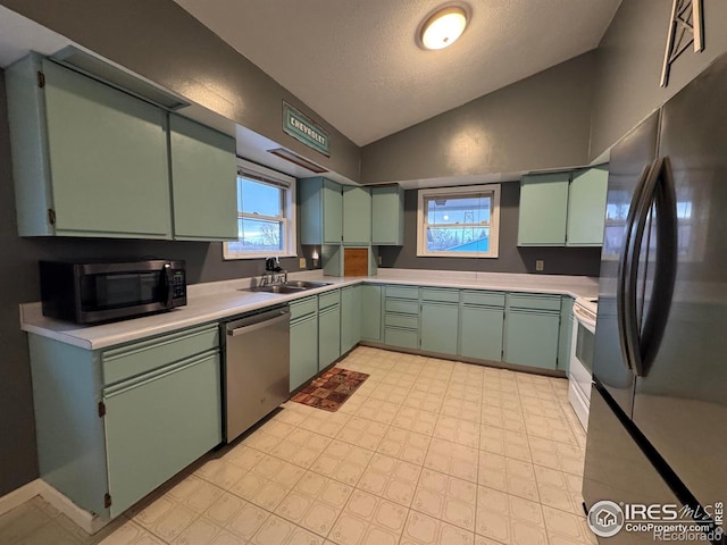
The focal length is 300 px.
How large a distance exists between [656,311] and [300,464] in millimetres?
1861

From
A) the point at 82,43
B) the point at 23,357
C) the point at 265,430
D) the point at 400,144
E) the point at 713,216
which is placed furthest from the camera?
the point at 400,144

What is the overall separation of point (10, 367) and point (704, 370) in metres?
2.69

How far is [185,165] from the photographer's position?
183cm

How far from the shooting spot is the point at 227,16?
5.49 feet

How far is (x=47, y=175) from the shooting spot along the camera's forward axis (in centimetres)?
129

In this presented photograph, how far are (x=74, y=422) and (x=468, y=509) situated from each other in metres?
1.92

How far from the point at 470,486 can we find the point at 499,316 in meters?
1.85

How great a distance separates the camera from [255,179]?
2.93 m

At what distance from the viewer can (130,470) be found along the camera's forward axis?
4.50 ft

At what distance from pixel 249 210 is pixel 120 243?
1.23m

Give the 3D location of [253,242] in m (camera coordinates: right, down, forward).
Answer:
(-1.10, -0.30, 2.95)

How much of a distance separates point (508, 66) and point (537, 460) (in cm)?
316

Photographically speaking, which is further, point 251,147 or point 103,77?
point 251,147

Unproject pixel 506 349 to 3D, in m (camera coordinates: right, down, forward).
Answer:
(1.50, 0.81, 3.10)

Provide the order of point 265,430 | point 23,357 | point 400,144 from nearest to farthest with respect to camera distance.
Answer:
1. point 23,357
2. point 265,430
3. point 400,144

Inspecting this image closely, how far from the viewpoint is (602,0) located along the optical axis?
2.11 meters

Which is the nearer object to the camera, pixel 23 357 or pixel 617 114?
pixel 23 357

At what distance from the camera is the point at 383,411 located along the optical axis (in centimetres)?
234

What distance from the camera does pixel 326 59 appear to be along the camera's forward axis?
2.16m

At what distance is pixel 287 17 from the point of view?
1771mm

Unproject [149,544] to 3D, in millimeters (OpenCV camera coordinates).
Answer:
(-946, 1202, 1305)

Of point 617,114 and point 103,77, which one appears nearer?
point 103,77
